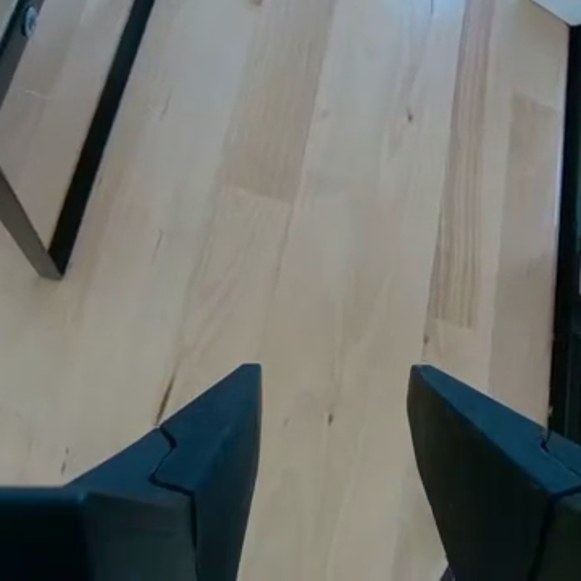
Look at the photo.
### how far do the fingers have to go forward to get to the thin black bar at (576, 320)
around 216 mm

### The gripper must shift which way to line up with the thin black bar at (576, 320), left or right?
right

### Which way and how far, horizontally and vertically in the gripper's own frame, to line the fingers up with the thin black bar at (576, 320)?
179 mm to the right, then 75 mm down

